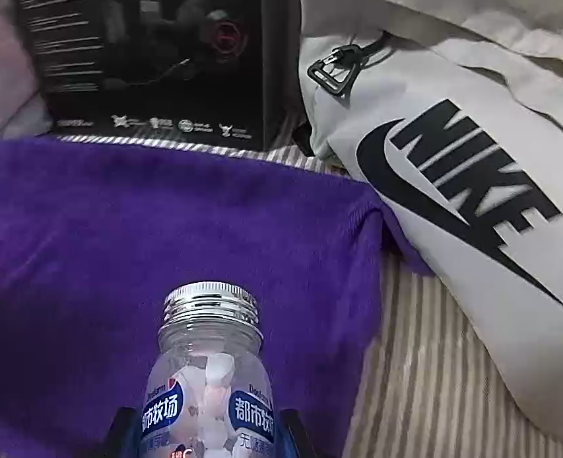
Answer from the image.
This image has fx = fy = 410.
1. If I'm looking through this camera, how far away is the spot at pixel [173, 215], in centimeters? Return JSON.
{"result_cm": 27}
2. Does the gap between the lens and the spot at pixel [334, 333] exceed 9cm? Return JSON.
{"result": true}
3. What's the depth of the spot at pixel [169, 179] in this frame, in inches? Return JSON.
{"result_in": 11}
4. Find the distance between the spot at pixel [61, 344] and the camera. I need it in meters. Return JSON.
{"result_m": 0.19}
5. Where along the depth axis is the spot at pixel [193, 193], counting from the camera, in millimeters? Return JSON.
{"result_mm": 270}
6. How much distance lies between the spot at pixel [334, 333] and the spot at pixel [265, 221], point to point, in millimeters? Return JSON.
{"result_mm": 95}
